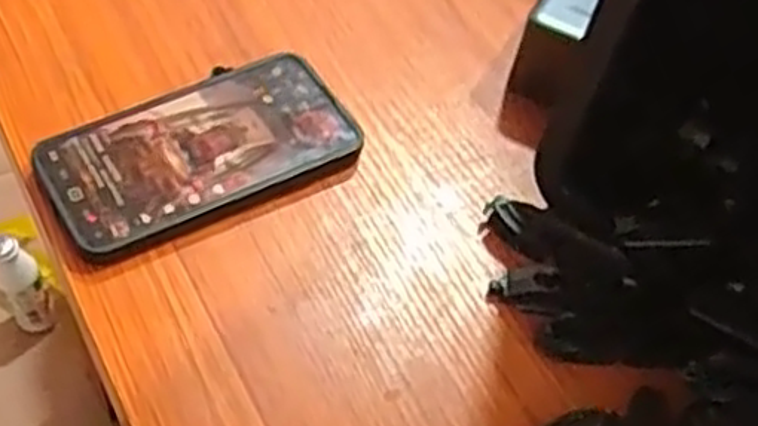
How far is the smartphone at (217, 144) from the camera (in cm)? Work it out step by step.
Opposite edges: (52, 208), (334, 97)
Actual size parallel to the image plane ~ 15.7 cm
Apparent size = sqrt((334 - 52)**2 + (208 - 97)**2) = 303 px
Focal length ~ 970 px
Distance from the camera = focal length * actual size / apparent size = 970 * 15.7 / 303 = 50.3 cm
